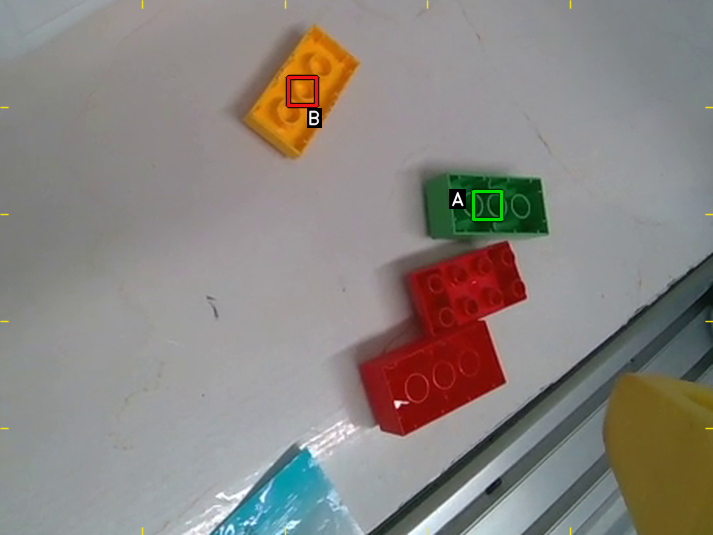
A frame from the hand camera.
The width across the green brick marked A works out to 32 millimetres.
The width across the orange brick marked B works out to 32 millimetres.
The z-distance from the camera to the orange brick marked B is 302 millimetres.
